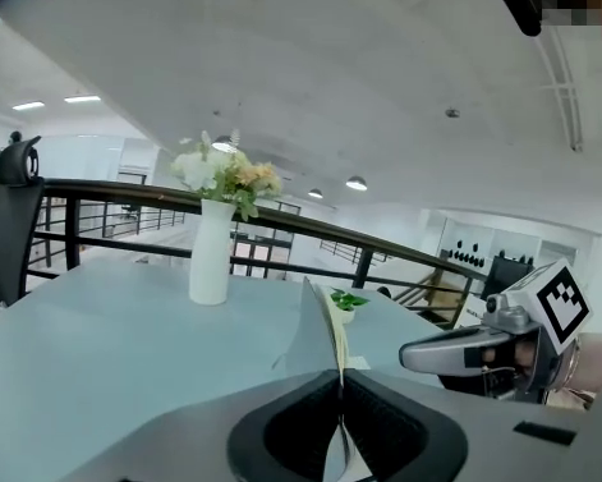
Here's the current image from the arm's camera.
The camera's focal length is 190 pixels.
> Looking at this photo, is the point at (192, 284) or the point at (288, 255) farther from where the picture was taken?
the point at (288, 255)
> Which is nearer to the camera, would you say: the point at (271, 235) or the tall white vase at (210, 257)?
the tall white vase at (210, 257)
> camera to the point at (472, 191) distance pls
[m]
approx. 2.79 meters
